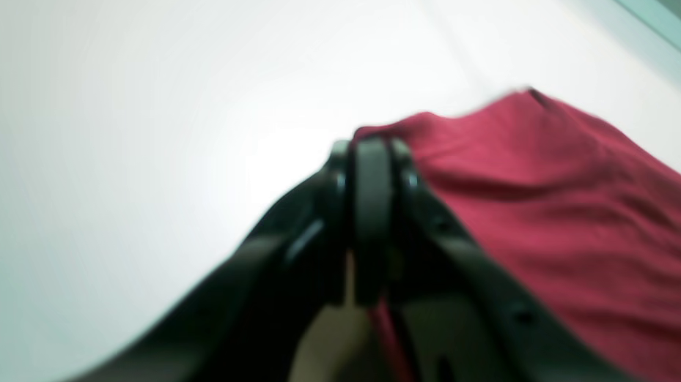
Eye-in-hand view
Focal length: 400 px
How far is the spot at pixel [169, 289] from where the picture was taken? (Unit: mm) 186 millimetres
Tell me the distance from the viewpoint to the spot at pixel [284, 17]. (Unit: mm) 269 millimetres
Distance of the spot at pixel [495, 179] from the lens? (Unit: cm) 26.2 centimetres
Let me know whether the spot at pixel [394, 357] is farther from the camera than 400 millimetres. No
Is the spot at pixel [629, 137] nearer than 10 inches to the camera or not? No
